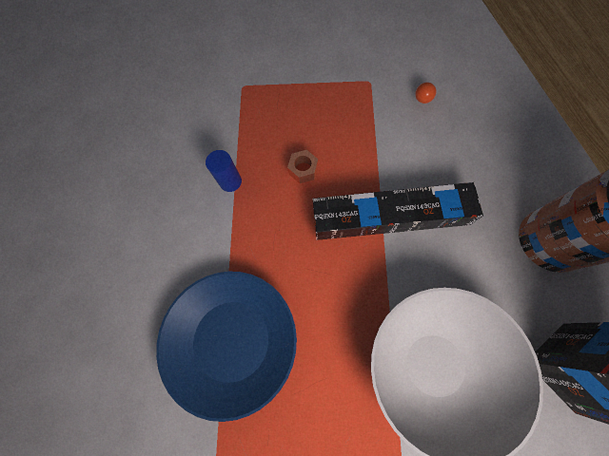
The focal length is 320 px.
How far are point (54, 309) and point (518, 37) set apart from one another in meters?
1.705

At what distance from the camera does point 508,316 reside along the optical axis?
335mm

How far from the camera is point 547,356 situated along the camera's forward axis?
352mm

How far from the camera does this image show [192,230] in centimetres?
44.7

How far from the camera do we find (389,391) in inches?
13.88

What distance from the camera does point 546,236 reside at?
0.366 meters

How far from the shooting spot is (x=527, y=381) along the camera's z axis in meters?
0.328

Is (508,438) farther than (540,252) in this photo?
No

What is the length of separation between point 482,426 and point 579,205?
9.69 inches

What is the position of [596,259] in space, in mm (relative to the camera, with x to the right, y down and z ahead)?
(304, 33, 336)

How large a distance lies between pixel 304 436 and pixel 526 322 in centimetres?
29.6

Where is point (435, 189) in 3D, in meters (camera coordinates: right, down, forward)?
(0.166, -0.049, 0.408)

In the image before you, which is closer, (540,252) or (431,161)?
(540,252)

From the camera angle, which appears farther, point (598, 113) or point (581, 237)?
point (598, 113)

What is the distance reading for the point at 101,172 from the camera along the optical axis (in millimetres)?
482

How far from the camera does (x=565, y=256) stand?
357 mm

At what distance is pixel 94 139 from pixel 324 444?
536mm
